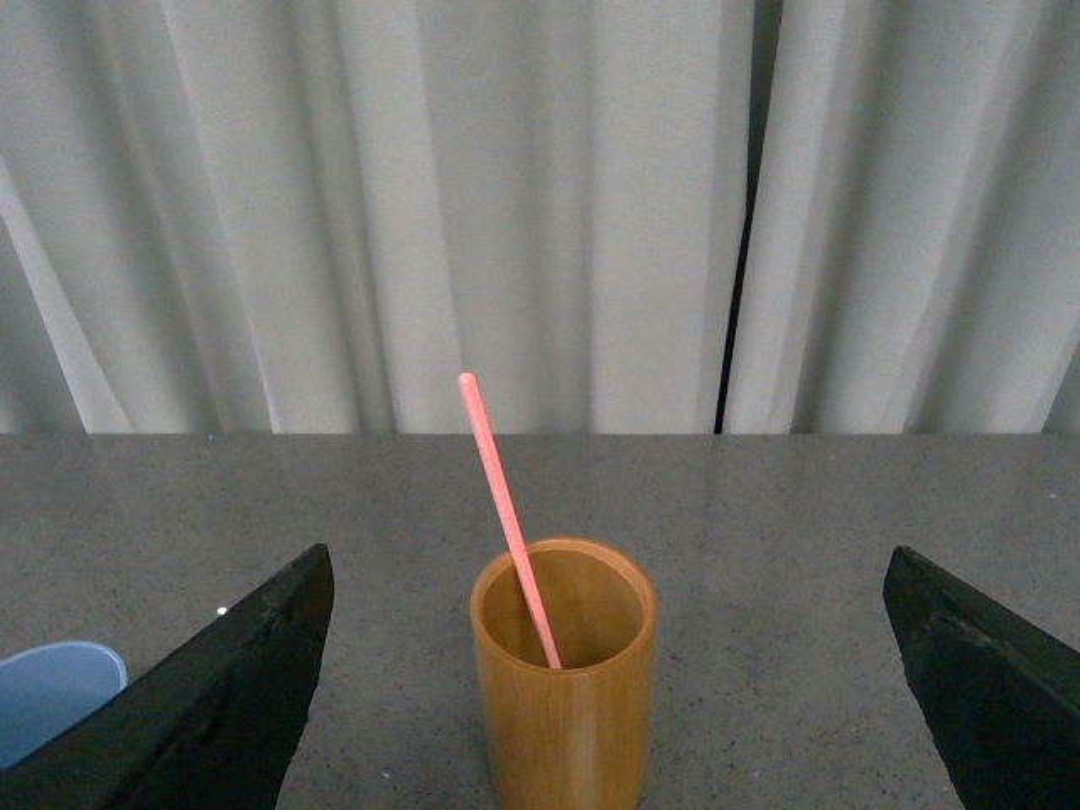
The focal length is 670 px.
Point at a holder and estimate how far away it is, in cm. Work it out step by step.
Position in the image: (562, 691)
Edge pixels: (478, 673), (652, 673)
Apparent span = 652 − 478 = 174 px
Real span ≈ 7.5 cm
Distance = focal length × real span ÷ apparent span = 670 × 7.5 ÷ 174 = 28.9 cm
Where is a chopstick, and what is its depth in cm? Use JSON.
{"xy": [507, 520], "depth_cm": 31.4}
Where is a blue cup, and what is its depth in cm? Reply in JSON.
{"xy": [49, 697], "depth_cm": 30.9}
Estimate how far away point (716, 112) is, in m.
0.506
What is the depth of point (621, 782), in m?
0.310
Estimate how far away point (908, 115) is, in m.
0.521
